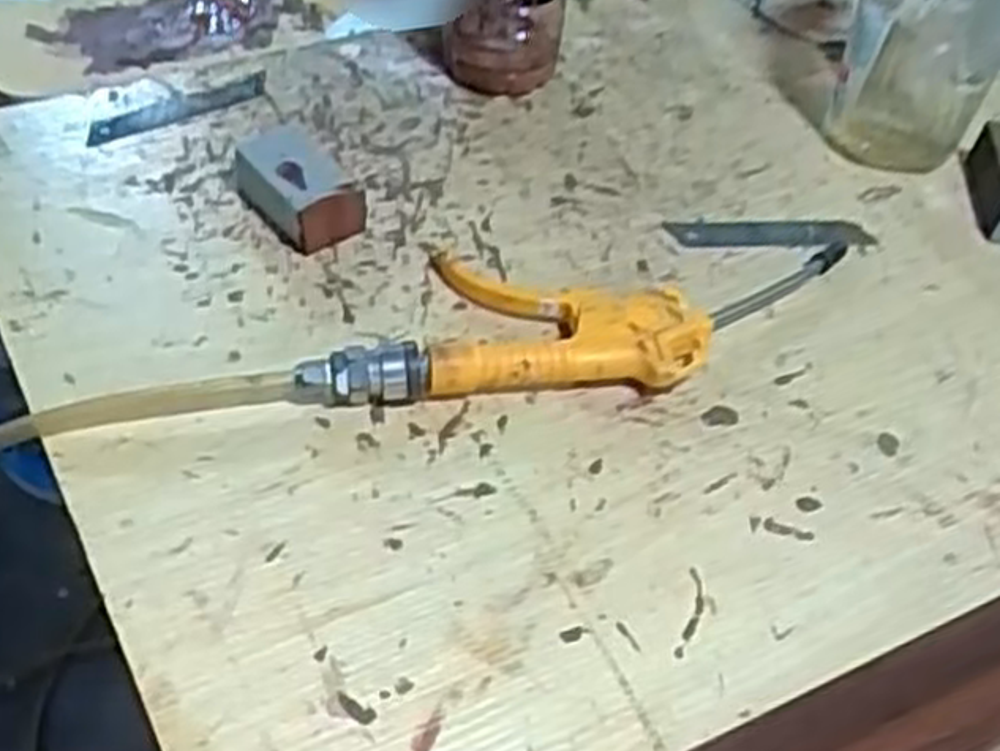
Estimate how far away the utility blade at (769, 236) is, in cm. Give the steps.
Opposite edges: (669, 234), (872, 234)
Real size ≈ 9.8 cm
Size in pixels = 872 - 669 = 203 px
Focal length ≈ 1190 px
Distance = focal length · real size / size in pixels = 1190 · 9.8 / 203 = 57.4 cm
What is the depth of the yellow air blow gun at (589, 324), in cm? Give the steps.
Opposite edges: (295, 389), (845, 245)
Real size ≈ 24.5 cm
Size in pixels = √((845 - 295)² + (389 - 245)²) = 569 px
Distance = focal length · real size / size in pixels = 1190 · 24.5 / 569 = 51.2 cm
